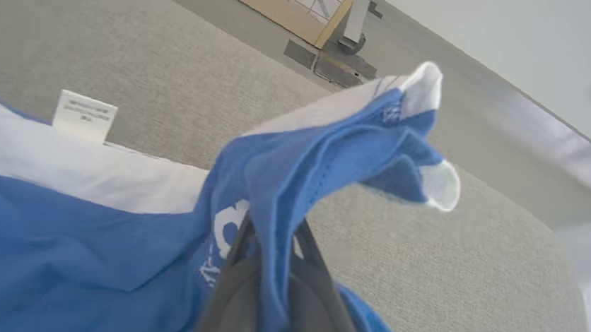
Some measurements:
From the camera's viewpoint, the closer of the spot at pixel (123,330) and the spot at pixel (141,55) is the spot at pixel (123,330).
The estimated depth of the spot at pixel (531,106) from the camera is 111 centimeters.
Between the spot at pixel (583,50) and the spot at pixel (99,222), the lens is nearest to the spot at pixel (99,222).
